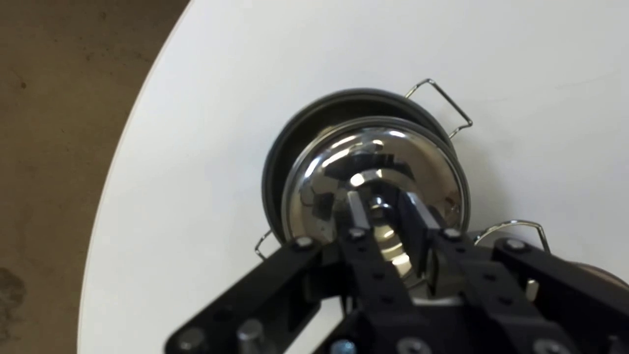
[request] Please report how much more distance separates the camera from the surface at <471, 182> than from the steel lid at pixel <378, 162>. Give it in cm. Roughly is fine.
[reply] approximately 5 centimetres
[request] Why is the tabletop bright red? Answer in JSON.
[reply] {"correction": "The tabletop is white, not bright red."}
[request] I'm wondering how far the surface at <160, 86> is from the surface at <525, 69>. Give it in cm. Roughly is fine.
[reply] approximately 21 centimetres
[request] How far is it from the steel lid at pixel <378, 162> over to the surface at <436, 226>, in cm? Roughly is fine.
[reply] approximately 5 centimetres
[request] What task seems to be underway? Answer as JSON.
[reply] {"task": "placing a lid on a pot or lifting it off"}
[request] Which one is closer to the lens, the surface at <436, 226> or the surface at <160, 86>, in this image?
[reply] the surface at <436, 226>
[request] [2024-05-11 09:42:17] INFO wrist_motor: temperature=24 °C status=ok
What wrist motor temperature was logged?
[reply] 24 °C
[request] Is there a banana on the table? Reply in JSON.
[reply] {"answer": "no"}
